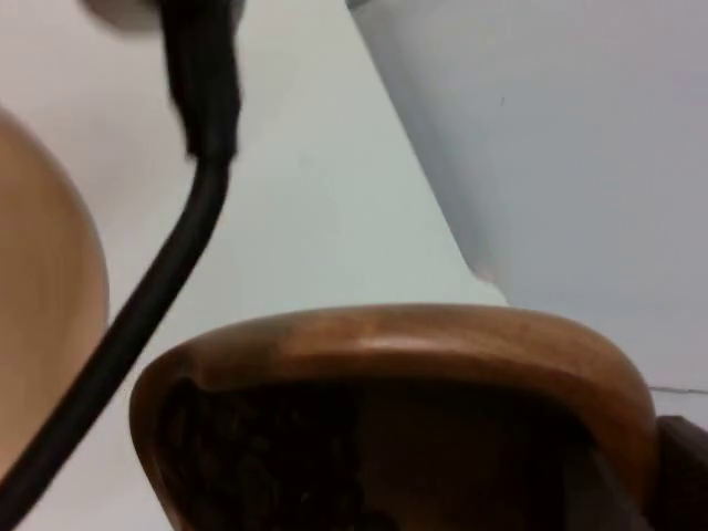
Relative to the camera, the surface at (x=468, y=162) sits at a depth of 57.3 centimeters.
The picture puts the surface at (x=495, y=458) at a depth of 11.5 centimeters.
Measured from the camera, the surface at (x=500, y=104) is 51.6 centimeters away.
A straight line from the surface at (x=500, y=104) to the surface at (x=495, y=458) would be 44.3 centimeters long.
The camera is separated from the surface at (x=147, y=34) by 41.0 centimeters.
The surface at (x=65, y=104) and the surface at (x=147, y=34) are 7.1 centimeters apart.
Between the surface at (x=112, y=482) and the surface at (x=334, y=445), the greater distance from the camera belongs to the surface at (x=112, y=482).
